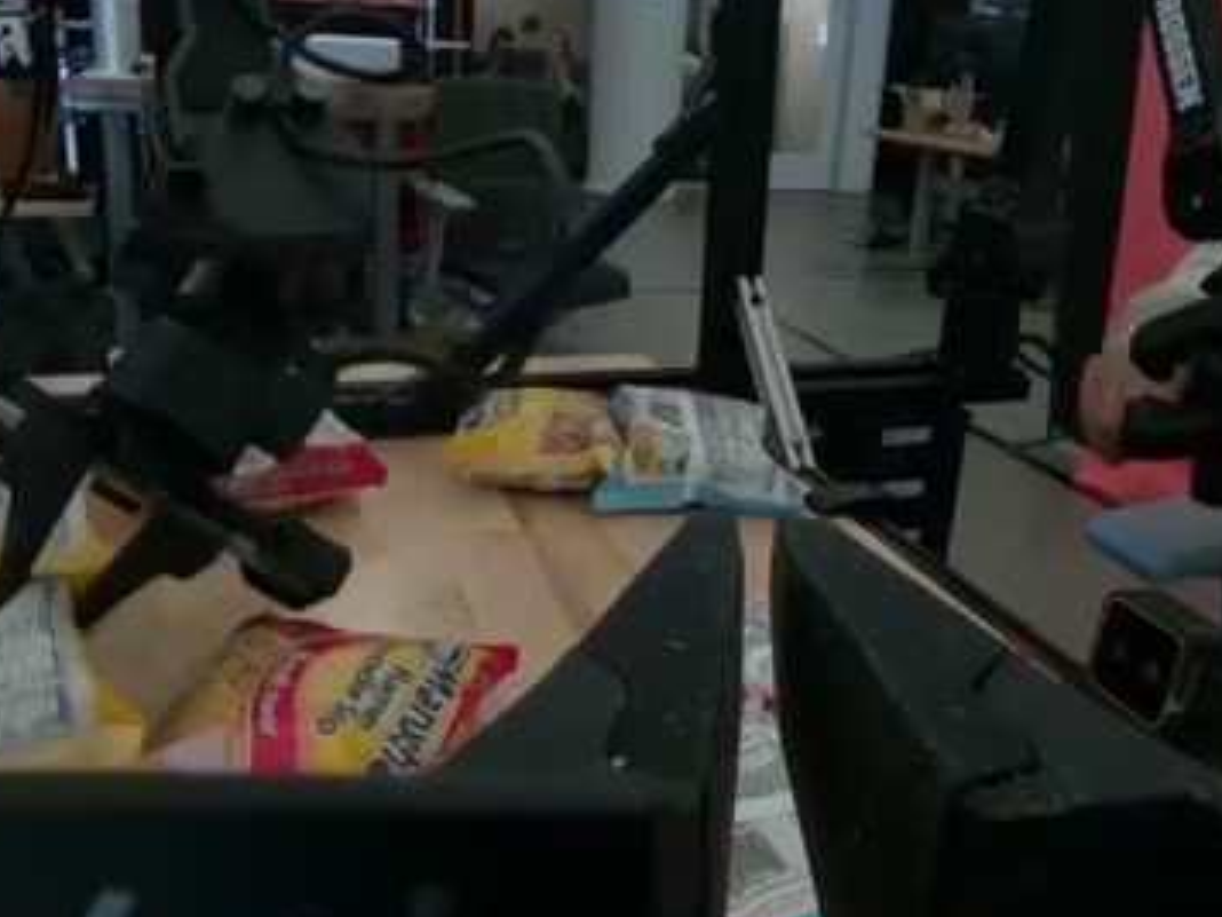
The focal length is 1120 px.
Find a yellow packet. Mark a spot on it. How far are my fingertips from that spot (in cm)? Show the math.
Where the fingertips would meet: pixel (774, 574), depth ≈ 11.0 cm
Yellow packet: pixel (537, 441), depth ≈ 68.7 cm
Forward = object depth − fingertip depth = 68.7 − 11.0 = 57.7 cm
Right of the fingertips ≈ -9.3 cm
Down from the fingertips ≈ 1.8 cm
Total distance = √(forward² + right² + down²) = √(57.7² + (-9.3)² + 1.8²) = 58.5 cm
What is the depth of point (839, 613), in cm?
8.2
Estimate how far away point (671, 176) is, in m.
0.794
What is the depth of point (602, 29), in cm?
486.2
